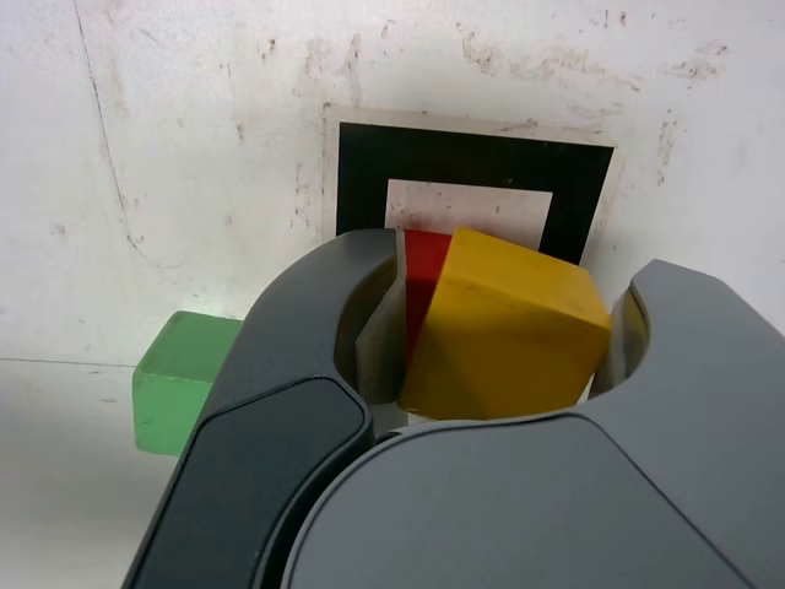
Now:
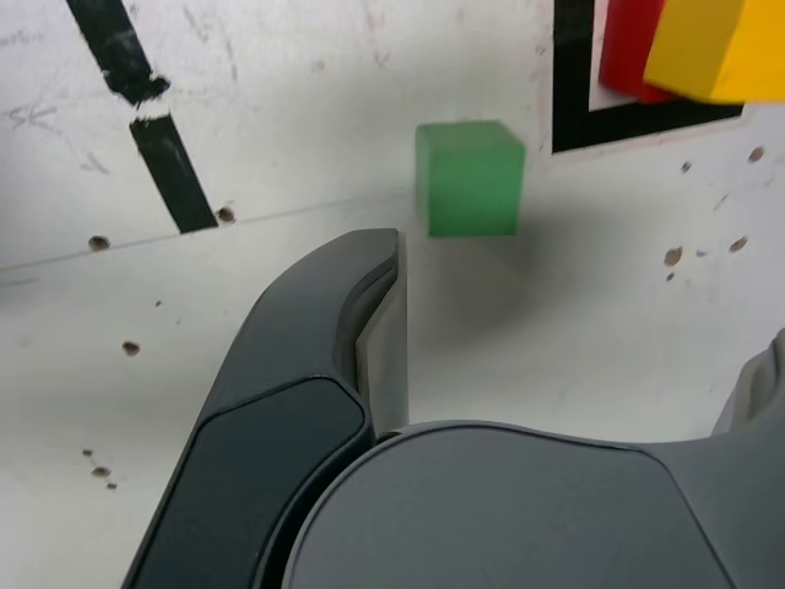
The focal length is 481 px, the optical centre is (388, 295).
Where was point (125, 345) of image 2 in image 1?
out of view
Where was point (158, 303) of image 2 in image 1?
out of view
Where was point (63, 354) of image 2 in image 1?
out of view
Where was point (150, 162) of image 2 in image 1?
out of view
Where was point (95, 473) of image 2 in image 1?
out of view
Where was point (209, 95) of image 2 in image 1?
out of view
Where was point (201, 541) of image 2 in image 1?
on the gripper
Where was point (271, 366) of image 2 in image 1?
on the gripper
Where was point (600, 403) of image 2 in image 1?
out of view
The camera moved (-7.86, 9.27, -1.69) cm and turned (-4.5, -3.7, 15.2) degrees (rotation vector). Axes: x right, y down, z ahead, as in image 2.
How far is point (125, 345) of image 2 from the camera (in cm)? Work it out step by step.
In image 1: out of view, so can't triangulate
Estimated depth ≈ 26.9 cm
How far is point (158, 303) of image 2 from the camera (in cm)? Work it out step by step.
In image 1: out of view, so can't triangulate
Estimated depth ≈ 25.8 cm
